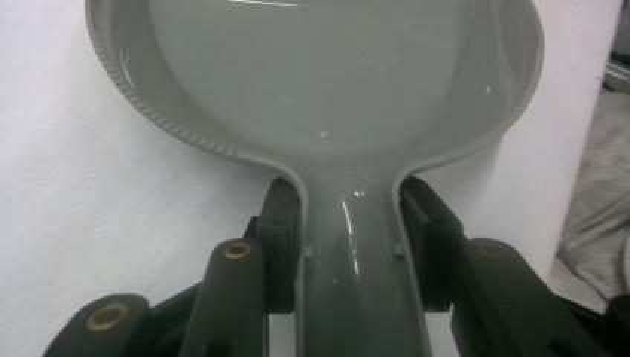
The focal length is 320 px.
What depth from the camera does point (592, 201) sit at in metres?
0.28

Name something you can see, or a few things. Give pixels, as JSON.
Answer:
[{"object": "glossy grey handle", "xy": [361, 252]}]

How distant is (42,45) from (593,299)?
1.221ft

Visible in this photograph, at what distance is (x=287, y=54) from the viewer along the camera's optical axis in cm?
16.1

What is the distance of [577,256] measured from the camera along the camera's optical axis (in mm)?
261

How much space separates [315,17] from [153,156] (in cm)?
10.8

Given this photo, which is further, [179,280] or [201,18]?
[201,18]

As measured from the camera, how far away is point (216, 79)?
145 mm

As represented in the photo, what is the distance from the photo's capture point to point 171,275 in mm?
113

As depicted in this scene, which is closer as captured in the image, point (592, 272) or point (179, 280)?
point (179, 280)

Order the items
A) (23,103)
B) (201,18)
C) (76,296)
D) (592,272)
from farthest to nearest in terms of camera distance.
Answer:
(592,272) > (201,18) > (23,103) > (76,296)

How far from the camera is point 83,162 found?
126 millimetres

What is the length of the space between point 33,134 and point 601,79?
0.896 ft

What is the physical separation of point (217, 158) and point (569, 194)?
0.508 feet

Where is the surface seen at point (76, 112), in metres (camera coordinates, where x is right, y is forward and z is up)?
(-0.100, 0.134, 0.028)

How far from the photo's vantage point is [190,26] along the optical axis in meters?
0.16

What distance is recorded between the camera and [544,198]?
14.0 cm

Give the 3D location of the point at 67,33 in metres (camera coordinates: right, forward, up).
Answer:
(-0.115, 0.148, 0.067)
